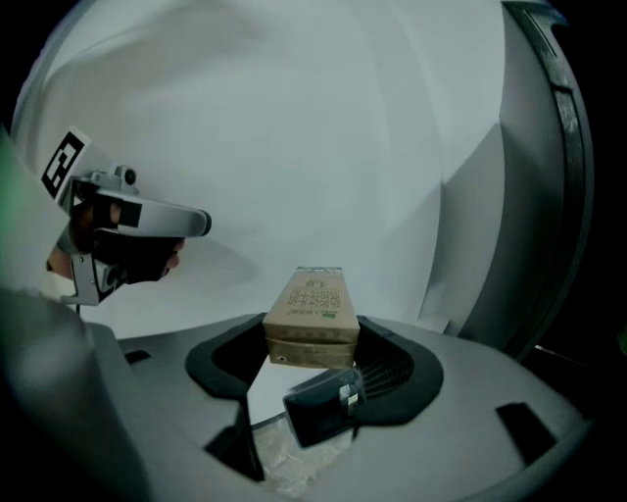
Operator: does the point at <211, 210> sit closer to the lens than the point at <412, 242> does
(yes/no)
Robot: Yes.
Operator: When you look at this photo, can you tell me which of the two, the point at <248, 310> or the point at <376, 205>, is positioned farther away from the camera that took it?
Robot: It would be the point at <376, 205>.
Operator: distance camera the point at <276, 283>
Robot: About 29.4 centimetres from the camera.
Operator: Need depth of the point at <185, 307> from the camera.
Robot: The depth is 20.6 centimetres.
